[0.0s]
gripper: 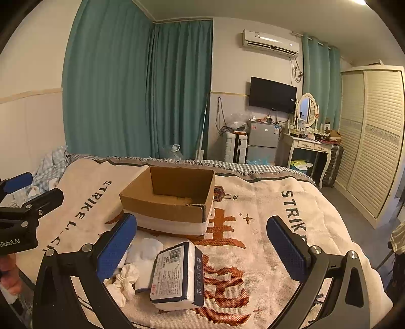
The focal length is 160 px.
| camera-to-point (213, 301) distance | 21 cm |
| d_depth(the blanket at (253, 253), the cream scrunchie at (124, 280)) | 13 cm |
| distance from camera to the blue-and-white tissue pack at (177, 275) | 20 cm |
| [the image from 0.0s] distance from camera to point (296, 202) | 45 cm |
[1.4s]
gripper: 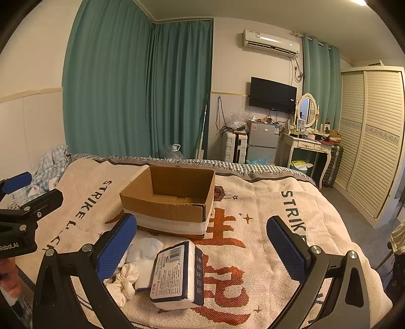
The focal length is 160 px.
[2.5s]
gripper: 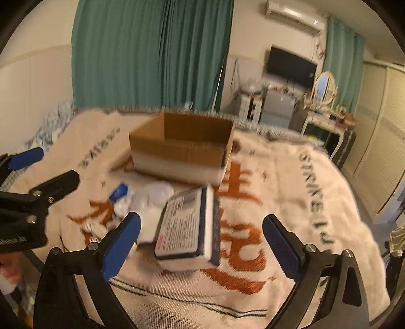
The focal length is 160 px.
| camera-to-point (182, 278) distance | 19 cm |
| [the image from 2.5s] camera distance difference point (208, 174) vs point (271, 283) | 14 cm |
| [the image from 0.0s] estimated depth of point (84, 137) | 100 cm |
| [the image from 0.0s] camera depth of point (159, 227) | 35 cm |
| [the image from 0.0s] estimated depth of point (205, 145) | 234 cm |
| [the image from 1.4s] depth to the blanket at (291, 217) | 40 cm |
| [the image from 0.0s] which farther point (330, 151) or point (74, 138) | point (330, 151) |
